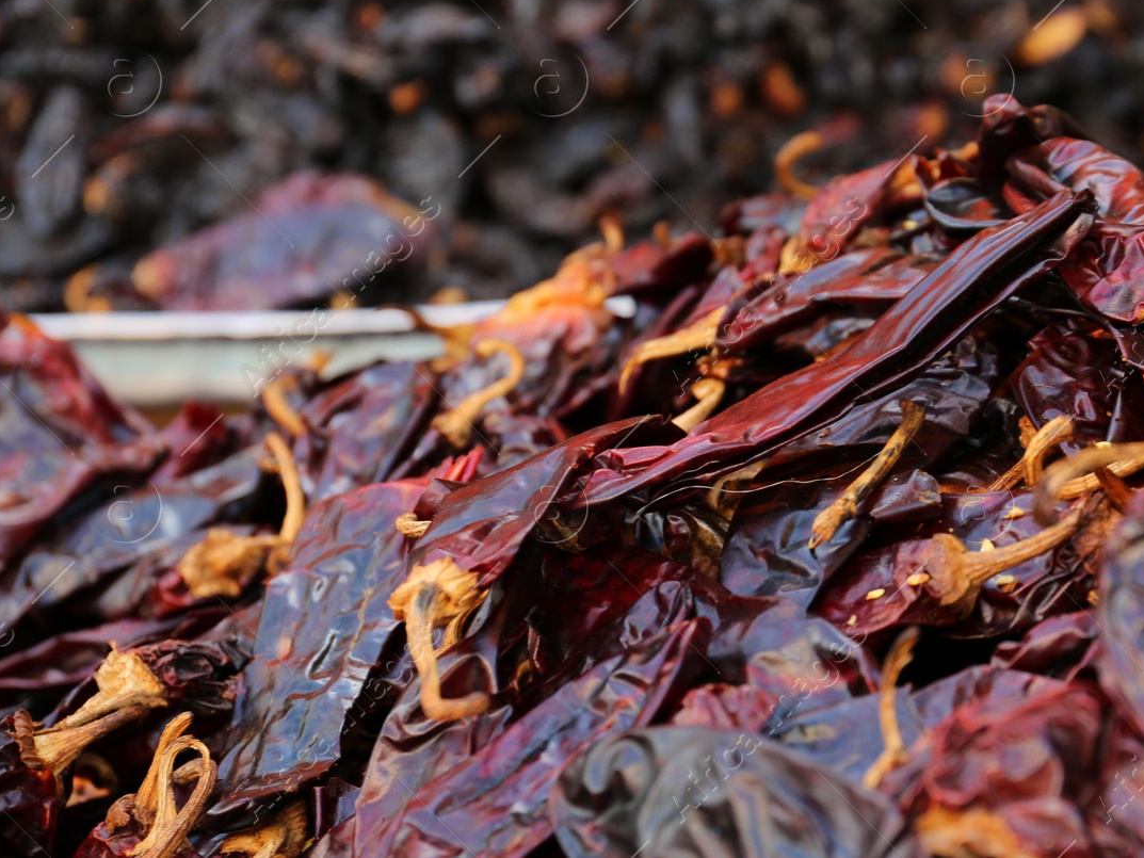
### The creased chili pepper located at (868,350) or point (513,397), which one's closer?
the creased chili pepper located at (868,350)

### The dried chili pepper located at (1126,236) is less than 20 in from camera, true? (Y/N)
Y

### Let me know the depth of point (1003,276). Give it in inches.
12.8 in

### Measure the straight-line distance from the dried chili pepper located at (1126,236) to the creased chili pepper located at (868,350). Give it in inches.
2.2 in

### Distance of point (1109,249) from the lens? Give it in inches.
12.5 in

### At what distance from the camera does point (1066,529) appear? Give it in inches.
11.2 in

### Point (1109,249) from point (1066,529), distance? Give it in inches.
2.4 in

